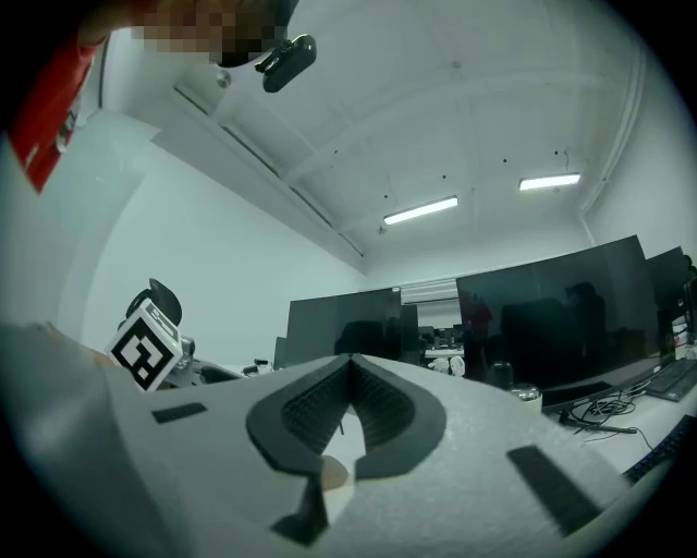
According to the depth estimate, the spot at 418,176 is 2.4 m from the camera.
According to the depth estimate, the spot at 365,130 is 1.7 m from the camera.
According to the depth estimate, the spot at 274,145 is 2.1 m from the camera.
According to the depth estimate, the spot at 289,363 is 0.7 m from the camera.
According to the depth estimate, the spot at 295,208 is 2.8 m from the camera.
